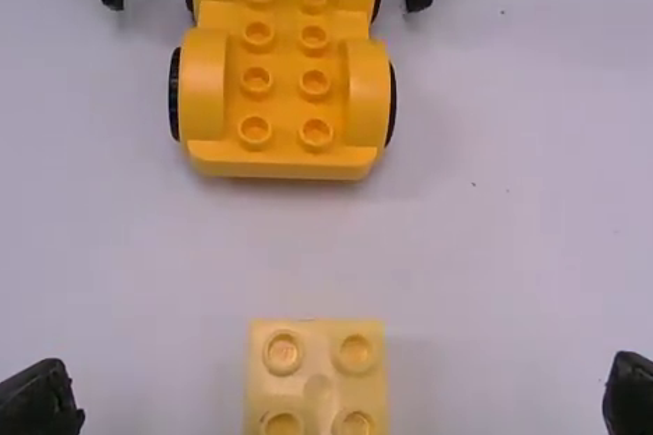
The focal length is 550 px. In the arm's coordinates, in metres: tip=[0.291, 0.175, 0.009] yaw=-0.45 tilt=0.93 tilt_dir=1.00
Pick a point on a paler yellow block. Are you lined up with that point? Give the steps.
Paler yellow block: at (314, 432)
Where the gripper would land if it went straight down: (321, 402)
Error right in the picture ≈ -0.001 m
Error up in the picture ≈ -0.006 m
Picture right, in the arm's axes = (cos(yaw), sin(yaw)) = (cos(-0.45), sin(-0.45)) = (0.900, -0.435)
Picture up, in the arm's axes = (-sin(yaw), cos(yaw)) = (0.435, 0.900)
Move = error right × picture right + error up × picture up = -0.001 × (0.900, -0.435) + (-0.006) × (0.435, 0.900) = (-0.004, -0.005) m
Target = tip + move = (0.291, 0.175) + (-0.004, -0.005) = (0.287, 0.170) m
Length of the move = √((-0.004)² + (-0.005)²) = 0.006 m
Lined up (within 0.02 m)? 0.006 < 0.02, so yes
